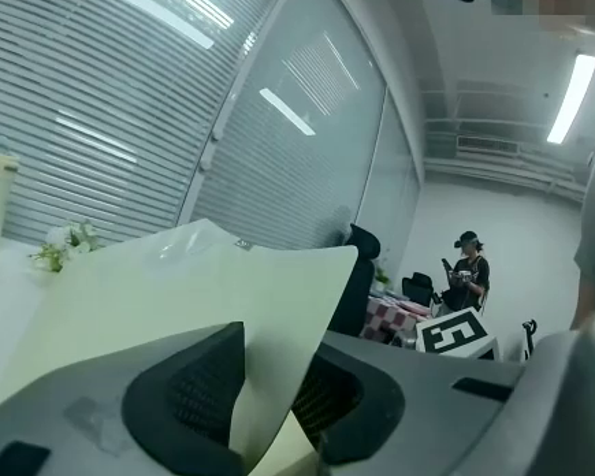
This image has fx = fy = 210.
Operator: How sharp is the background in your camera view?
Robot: The background is rather soft and lacks fine detail.
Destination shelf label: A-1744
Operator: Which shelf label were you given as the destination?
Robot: The destination shelf label is A-1744.
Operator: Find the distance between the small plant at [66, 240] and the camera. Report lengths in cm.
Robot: Roughly 22.3 centimeters
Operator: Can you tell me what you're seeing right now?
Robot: A pale cream sheet-like item is between two dark gripper fingers in a room with blinds behind glass panels, with flowers on the left and a person standing in the background near a table with a checked cloth.
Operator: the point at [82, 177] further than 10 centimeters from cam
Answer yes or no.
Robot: Yes
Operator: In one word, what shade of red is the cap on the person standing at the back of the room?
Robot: Black
